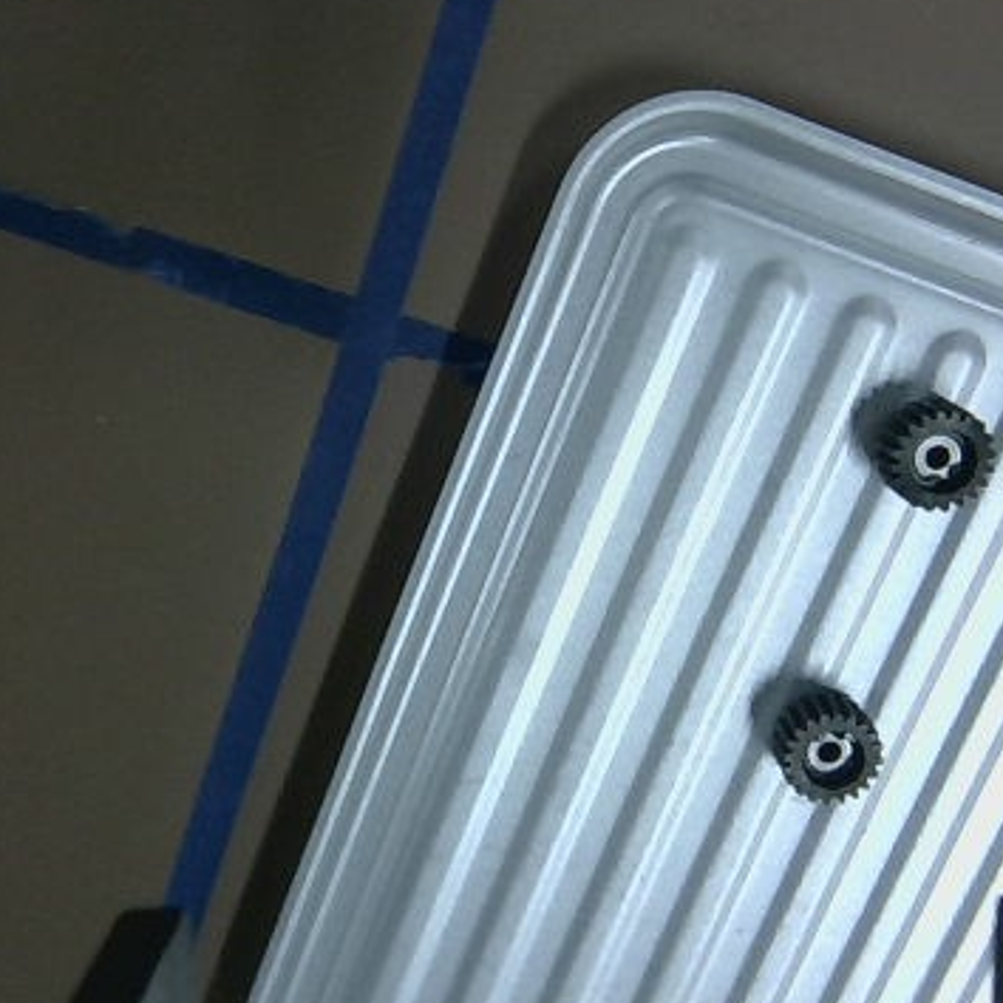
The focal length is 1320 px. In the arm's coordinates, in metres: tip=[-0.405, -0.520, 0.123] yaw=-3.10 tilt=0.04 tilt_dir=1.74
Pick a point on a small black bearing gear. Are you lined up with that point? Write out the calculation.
Small black bearing gear: at (825, 740)
Spot straight below the gripper: (541, 642)
Error right in the image: about 0.061 m
Error up in the image: about -0.023 m
Image right, in the arm's axes = (cos(yaw), sin(yaw)) = (cos(-3.10), sin(-3.10)) = (-0.999, -0.042)
Image up, in the arm's axes = (-sin(yaw), cos(yaw)) = (0.042, -0.999)
Move = error right * image right + error up * image up = 0.061 * (-0.999, -0.042) + (-0.023) * (0.042, -0.999) = (-0.062, 0.020) m
Goal = tip + move = (-0.405, -0.520) + (-0.062, 0.020) = (-0.467, -0.500) m
Distance to move = sqrt((-0.062)^2 + 0.020^2) = 0.065 m
Lined up (within 0.02 m)? 0.065 >= 0.02, so no
